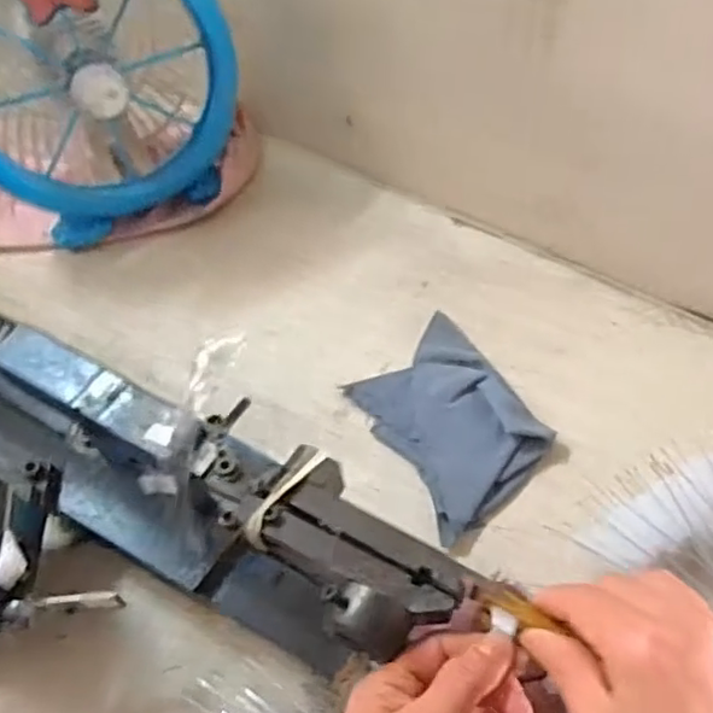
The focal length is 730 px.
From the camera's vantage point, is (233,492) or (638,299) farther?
(638,299)

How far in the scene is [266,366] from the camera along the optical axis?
0.622 metres

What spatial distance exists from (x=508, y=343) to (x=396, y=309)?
0.105 metres

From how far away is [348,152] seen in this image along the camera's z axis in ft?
2.415

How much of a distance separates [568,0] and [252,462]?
0.378m

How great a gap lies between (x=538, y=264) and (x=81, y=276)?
0.413 m

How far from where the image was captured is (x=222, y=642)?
47.8 cm

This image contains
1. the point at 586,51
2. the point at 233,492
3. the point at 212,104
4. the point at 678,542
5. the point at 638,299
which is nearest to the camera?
the point at 233,492

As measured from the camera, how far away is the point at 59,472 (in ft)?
1.690

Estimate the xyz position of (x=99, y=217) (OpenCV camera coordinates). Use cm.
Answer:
(-22.5, -12.1, 70.2)

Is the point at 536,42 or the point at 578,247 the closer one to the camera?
the point at 536,42

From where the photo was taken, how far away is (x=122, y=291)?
0.688 m

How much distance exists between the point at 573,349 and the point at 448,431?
138mm

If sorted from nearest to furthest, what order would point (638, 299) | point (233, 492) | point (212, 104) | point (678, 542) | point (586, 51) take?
point (233, 492) → point (678, 542) → point (586, 51) → point (638, 299) → point (212, 104)

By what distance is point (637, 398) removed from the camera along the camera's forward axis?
56.6cm

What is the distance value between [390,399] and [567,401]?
0.144 meters

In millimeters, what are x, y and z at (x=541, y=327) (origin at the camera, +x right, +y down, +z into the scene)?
(159, -25, 615)

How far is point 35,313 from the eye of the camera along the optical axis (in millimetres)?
667

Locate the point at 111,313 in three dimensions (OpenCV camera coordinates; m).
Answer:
(-0.208, -0.035, 0.671)

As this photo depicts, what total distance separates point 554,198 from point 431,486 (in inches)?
10.77

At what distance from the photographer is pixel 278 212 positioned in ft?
2.372

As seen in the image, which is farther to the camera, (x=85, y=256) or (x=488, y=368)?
(x=85, y=256)

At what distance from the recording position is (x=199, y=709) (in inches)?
17.95
